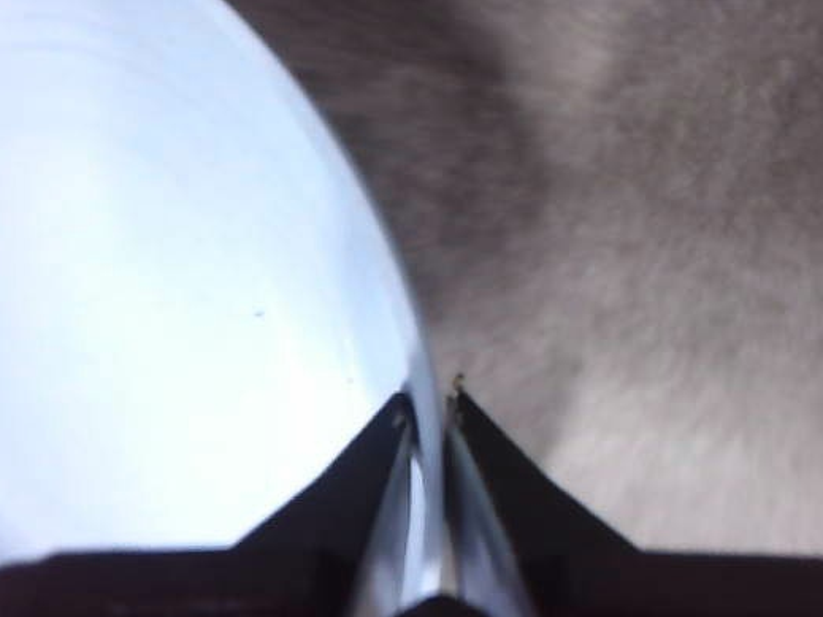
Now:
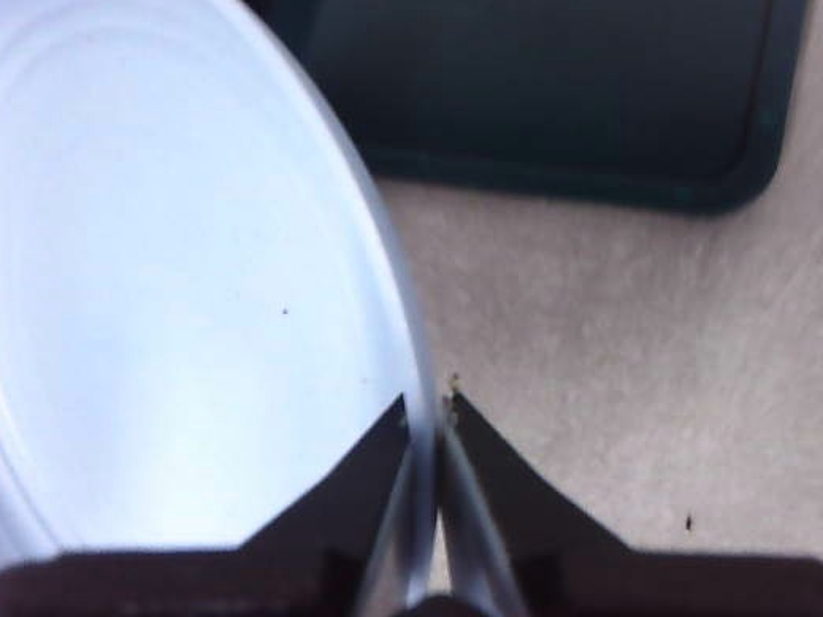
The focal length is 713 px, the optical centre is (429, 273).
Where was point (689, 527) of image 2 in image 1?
hidden
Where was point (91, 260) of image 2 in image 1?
out of view
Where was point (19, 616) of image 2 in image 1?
on the gripper
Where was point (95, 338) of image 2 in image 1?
out of view
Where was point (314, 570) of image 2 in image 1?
on the gripper
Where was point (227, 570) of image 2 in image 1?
on the gripper
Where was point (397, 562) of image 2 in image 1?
on the gripper
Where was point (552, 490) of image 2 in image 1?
on the gripper
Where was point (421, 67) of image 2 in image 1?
out of view
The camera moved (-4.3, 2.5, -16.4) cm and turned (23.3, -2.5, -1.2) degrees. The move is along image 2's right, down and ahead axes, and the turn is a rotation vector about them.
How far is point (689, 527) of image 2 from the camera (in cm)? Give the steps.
Same point in image 1: hidden, so can't triangulate
Depth by eye: about 27.2 cm
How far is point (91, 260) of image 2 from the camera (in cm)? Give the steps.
Same point in image 1: out of view, so can't triangulate
Depth by eye: about 17.7 cm
